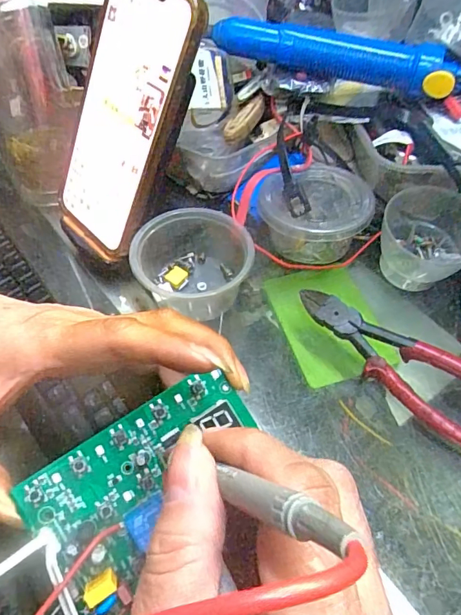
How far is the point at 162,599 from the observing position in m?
0.12

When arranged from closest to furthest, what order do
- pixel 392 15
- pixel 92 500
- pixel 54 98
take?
pixel 92 500
pixel 392 15
pixel 54 98

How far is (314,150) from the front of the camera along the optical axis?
35.2cm

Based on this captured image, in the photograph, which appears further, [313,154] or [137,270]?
[313,154]

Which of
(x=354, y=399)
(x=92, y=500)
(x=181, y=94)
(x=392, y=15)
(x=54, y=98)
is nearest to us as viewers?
(x=92, y=500)

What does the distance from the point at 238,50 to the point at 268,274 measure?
0.17 m

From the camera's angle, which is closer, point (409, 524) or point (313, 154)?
point (409, 524)

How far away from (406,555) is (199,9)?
300mm

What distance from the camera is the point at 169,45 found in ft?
0.83

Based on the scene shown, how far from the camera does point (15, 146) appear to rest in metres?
0.35

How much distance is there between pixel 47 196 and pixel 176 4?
189 mm

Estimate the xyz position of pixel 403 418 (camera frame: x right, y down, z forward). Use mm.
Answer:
(115, 74, 306)

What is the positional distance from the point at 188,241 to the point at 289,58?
15.4 centimetres

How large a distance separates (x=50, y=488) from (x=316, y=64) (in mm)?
324

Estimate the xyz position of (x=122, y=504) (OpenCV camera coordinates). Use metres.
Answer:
(-0.050, 0.092, 0.215)

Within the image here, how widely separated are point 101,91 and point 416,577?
12.92 inches

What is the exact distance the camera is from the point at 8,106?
0.42 metres

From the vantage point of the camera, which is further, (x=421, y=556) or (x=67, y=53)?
(x=67, y=53)

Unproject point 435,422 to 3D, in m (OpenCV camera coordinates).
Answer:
(0.115, 0.064, 0.258)

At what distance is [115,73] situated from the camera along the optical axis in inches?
11.31

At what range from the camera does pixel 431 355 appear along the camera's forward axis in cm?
27.3

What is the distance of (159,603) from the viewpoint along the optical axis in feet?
0.41

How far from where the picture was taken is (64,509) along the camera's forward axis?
8.28 inches
